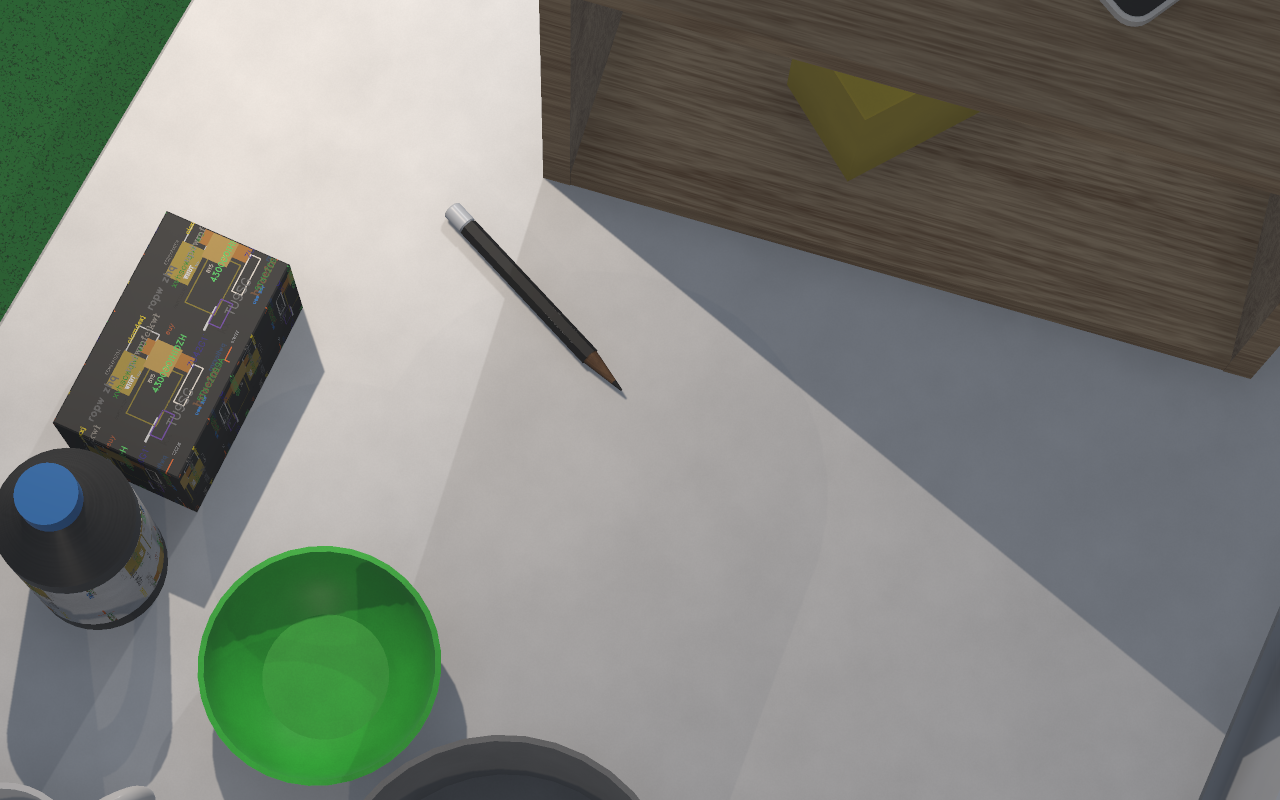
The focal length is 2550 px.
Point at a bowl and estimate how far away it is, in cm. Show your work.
Location: (319, 665)
Edges: (198, 666), (440, 666)
Apparent size = 440 - 198 = 242 px
Actual size ~ 12.1 cm
Distance = focal length * actual size / apparent size = 2550 * 12.1 / 242 = 127.5 cm
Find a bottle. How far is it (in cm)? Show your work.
Location: (81, 538)
Edges: (29, 587), (133, 490)
Apparent size = sqrt((133 - 29)**2 + (587 - 490)**2) = 142 px
Actual size ~ 6.8 cm
Distance = focal length * actual size / apparent size = 2550 * 6.8 / 142 = 122.1 cm
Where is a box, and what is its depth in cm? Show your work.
Location: (181, 360)
Edges: (108, 321), (256, 397)
Apparent size = sqrt((256 - 108)**2 + (397 - 321)**2) = 166 px
Actual size ~ 9.1 cm
Distance = focal length * actual size / apparent size = 2550 * 9.1 / 166 = 139.8 cm
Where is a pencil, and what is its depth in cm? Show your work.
Location: (528, 291)
Edges: (449, 207), (621, 390)
Apparent size = sqrt((621 - 449)**2 + (390 - 207)**2) = 251 px
Actual size ~ 13.7 cm
Distance = focal length * actual size / apparent size = 2550 * 13.7 / 251 = 139.2 cm
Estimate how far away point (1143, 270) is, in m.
1.375
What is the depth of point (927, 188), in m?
1.385
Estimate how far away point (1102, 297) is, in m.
1.369
